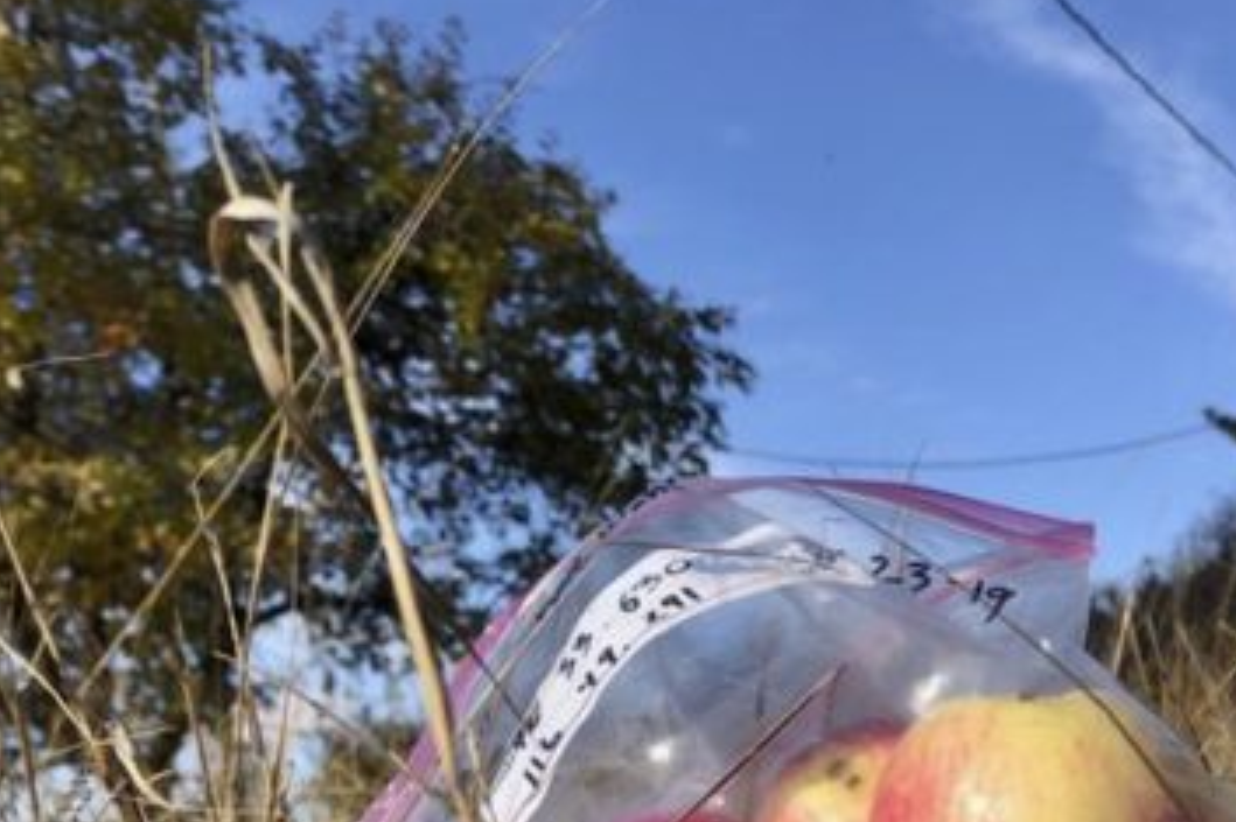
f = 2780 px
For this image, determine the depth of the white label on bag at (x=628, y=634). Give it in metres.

0.68 meters.

